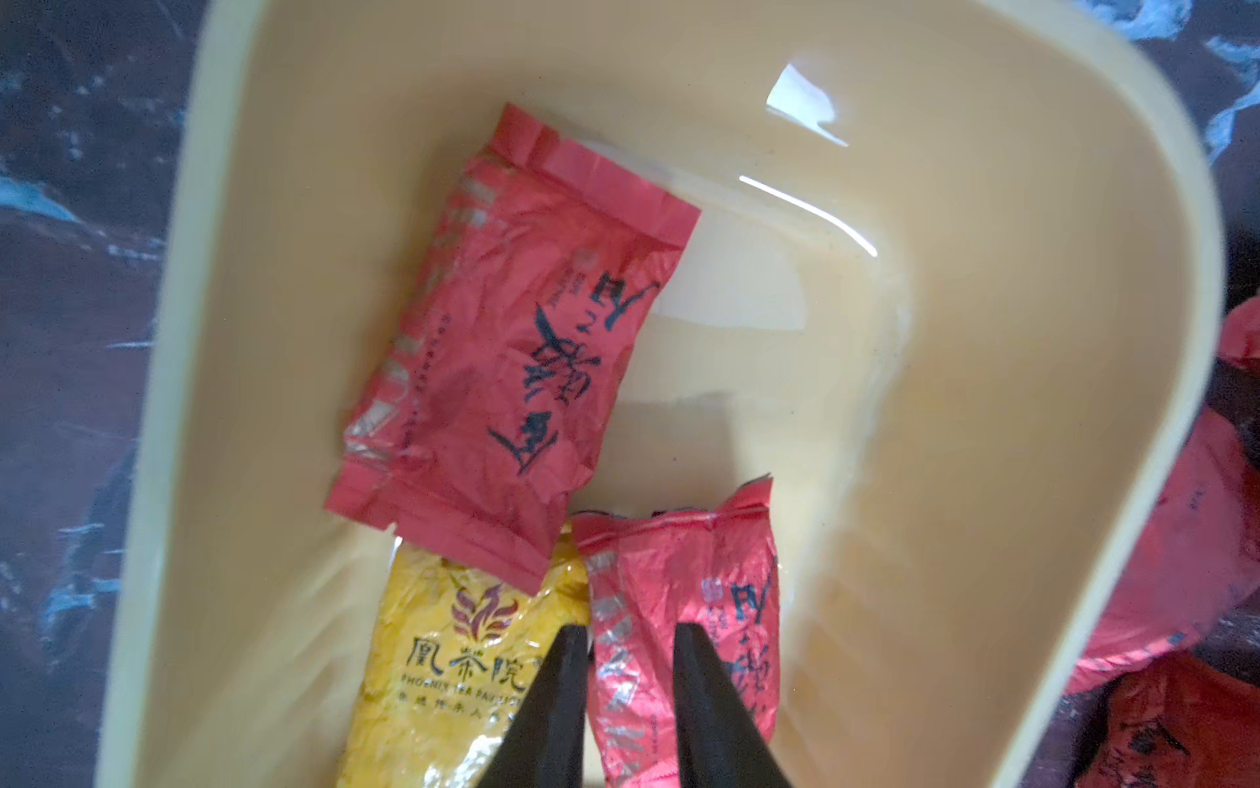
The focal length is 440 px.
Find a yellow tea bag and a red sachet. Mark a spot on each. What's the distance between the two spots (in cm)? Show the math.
Yellow tea bag: pixel (461, 638), depth ≈ 10.9 cm
Red sachet: pixel (474, 433), depth ≈ 9.9 cm
Difference across the image ≈ 4.9 cm
Depth difference = 10.9 − 9.9 = 1.0 cm
Total distance = √(difference across the image² + depth difference²) = √(4.9² + 1.0²) = 5.0 cm
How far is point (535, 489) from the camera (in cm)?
10.1
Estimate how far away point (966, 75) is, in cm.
7.3
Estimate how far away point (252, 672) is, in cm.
9.5
